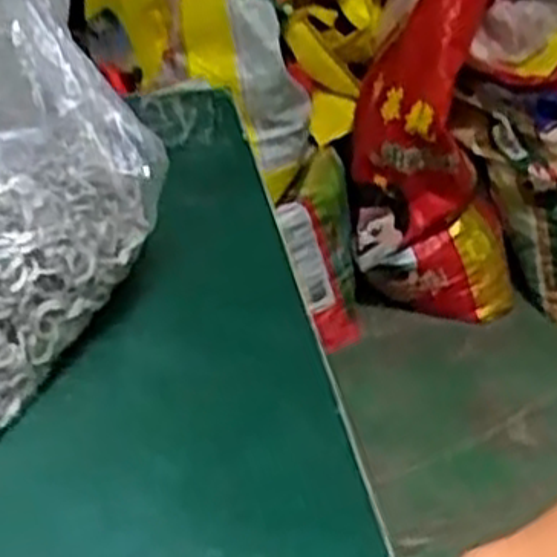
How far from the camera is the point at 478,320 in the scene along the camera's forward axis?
1.839 metres

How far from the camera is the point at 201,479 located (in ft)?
1.423

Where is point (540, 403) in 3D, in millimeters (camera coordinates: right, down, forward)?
(404, 191, 1612)

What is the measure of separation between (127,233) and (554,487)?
1162 mm

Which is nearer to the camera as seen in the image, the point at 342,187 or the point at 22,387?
the point at 22,387

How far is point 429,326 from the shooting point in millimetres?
1798

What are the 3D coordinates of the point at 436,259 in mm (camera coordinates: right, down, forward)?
(264, -32, 1774)

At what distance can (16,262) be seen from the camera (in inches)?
17.92

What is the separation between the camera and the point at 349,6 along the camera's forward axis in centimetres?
179.1

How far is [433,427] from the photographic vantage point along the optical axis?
153.3 cm

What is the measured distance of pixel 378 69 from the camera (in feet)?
5.668

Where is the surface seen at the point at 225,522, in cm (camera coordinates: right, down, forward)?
(-2.1, 9.5, 41.5)

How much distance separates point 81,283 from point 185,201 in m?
0.137

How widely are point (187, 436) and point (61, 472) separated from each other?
0.053 meters

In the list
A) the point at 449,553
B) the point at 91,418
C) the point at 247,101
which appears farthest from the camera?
the point at 247,101

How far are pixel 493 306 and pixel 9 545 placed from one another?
1.500 meters

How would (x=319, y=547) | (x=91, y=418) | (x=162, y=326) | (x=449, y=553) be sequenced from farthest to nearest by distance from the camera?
1. (x=449, y=553)
2. (x=162, y=326)
3. (x=91, y=418)
4. (x=319, y=547)

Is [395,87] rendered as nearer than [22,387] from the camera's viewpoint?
No

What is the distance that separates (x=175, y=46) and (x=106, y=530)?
113.6 centimetres

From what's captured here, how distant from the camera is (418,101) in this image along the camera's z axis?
1.579 metres

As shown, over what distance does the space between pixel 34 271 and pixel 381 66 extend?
1.331 meters

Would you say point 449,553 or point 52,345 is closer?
point 52,345

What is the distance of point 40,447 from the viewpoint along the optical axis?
453 mm
